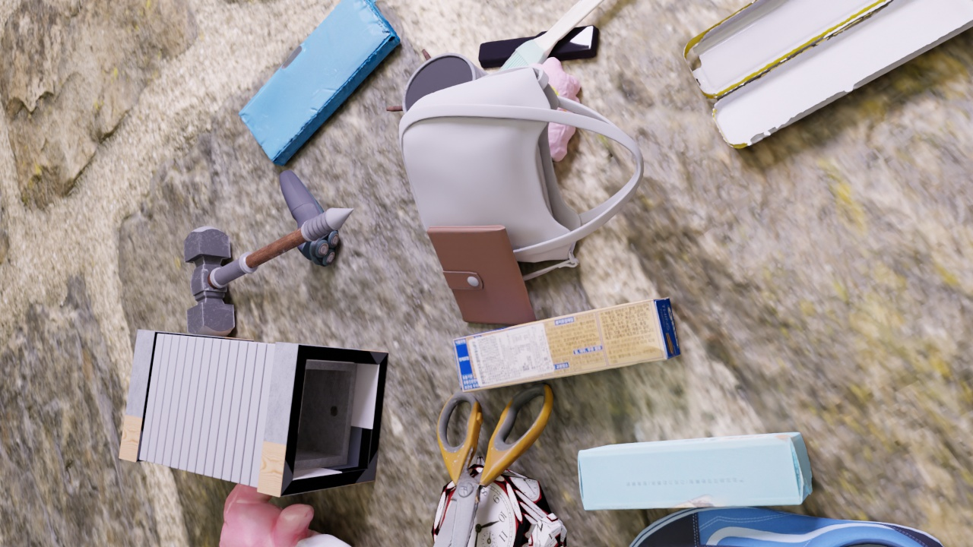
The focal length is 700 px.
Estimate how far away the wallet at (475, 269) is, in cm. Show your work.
Edge pixels: (427, 230), (535, 319)
Physical size across the view ≈ 13.7 cm
Size in pixels = √((535 − 427)² + (319 − 230)²) = 140 px
Distance from the camera = focal length × physical size / size in pixels = 700 × 13.7 / 140 = 68.5 cm
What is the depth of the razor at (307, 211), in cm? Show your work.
Edge pixels: (279, 174), (333, 260)
Physical size across the view ≈ 12.5 cm
Size in pixels = √((333 − 279)² + (260 − 174)²) = 102 px
Distance from the camera = focal length × physical size / size in pixels = 700 × 12.5 / 102 = 85.8 cm
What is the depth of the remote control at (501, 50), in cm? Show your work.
Edge pixels: (478, 53), (599, 41)
Physical size across the view ≈ 12.9 cm
Size in pixels = √((599 − 478)² + (53 − 41)²) = 122 px
Distance from the camera = focal length × physical size / size in pixels = 700 × 12.9 / 122 = 74.0 cm
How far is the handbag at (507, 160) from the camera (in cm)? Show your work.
Edge pixels: (404, 165), (643, 165)
Physical size across the view ≈ 22.9 cm
Size in pixels = 643 − 404 = 239 px
Distance from the camera = focal length × physical size / size in pixels = 700 × 22.9 / 239 = 67.1 cm
